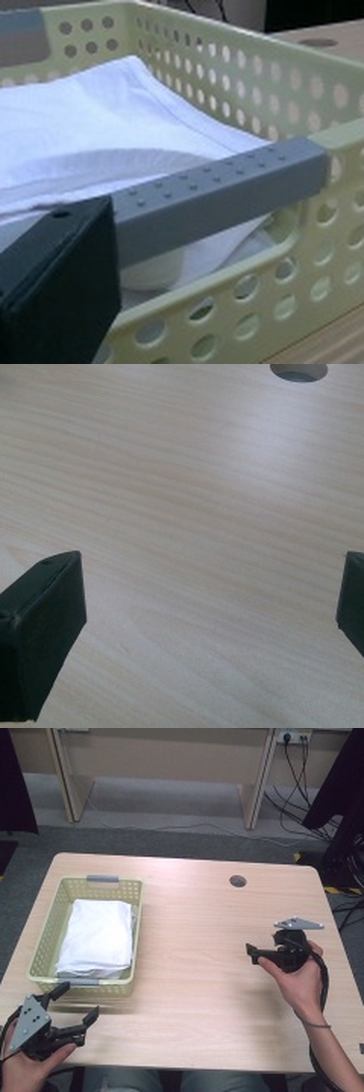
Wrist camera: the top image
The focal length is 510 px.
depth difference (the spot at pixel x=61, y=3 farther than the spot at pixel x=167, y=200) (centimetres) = 152.0
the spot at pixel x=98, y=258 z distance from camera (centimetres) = 8.4
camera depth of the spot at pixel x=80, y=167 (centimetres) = 15.4
